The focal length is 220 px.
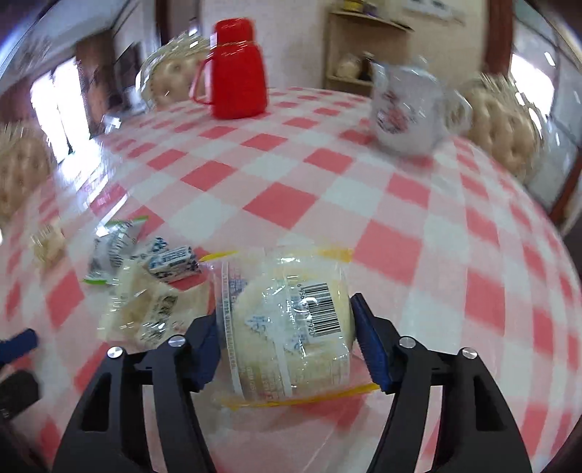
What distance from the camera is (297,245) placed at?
180 millimetres

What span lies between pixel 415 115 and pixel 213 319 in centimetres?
32.5

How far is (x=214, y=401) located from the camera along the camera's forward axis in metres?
0.099

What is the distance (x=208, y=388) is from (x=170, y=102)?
122.4 centimetres

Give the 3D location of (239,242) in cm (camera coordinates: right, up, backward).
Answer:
(-4.2, 0.0, -18.0)

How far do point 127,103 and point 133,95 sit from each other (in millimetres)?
566

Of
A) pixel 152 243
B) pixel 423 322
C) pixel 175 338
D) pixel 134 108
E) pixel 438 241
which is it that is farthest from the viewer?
pixel 134 108

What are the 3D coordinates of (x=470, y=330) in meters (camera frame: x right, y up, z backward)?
(0.138, -0.068, -0.122)

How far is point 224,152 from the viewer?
0.961 feet

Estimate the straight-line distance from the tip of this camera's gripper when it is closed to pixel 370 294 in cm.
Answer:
5.8

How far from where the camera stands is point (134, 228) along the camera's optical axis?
0.532 ft

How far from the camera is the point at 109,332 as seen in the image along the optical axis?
11.6 centimetres

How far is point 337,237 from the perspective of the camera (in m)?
0.185

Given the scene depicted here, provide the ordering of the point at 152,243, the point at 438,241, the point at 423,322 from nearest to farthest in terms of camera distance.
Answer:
the point at 423,322, the point at 152,243, the point at 438,241

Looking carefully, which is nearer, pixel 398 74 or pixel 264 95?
pixel 398 74

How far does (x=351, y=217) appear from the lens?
0.666ft

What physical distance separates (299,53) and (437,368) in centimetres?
121.8

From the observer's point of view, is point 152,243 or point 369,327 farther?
point 152,243

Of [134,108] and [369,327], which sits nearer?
[369,327]

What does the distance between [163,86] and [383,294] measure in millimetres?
1258

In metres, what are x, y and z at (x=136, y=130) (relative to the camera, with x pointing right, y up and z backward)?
(-0.411, 0.295, -0.432)

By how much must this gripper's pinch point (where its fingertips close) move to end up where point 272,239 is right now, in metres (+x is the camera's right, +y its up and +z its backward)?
(-0.017, 0.039, -0.054)

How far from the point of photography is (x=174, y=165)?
274mm

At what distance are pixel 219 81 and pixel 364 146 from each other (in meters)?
0.308

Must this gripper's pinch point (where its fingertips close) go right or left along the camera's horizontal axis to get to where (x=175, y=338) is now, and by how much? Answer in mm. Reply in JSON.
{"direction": "left", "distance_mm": 47}

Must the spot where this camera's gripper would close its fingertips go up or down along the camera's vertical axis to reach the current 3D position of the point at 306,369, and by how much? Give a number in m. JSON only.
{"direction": "down", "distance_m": 0.018}

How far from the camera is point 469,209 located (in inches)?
8.79
